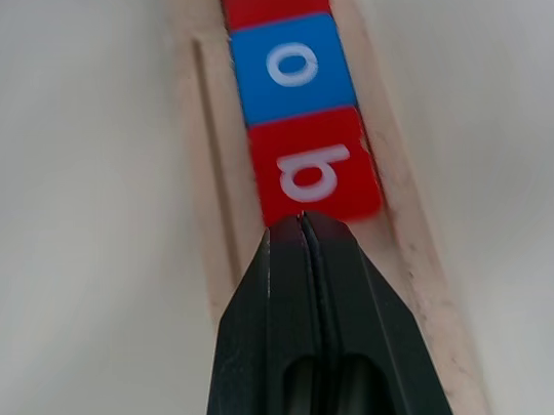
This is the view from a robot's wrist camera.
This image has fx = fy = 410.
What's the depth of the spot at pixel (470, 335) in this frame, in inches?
4.1 in.
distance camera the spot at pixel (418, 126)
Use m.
0.121 m.
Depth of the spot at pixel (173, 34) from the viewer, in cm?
12.8 cm.
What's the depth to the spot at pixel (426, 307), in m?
0.104 m.
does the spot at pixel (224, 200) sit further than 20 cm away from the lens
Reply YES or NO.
NO.
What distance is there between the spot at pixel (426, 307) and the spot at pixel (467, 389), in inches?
0.9 in.
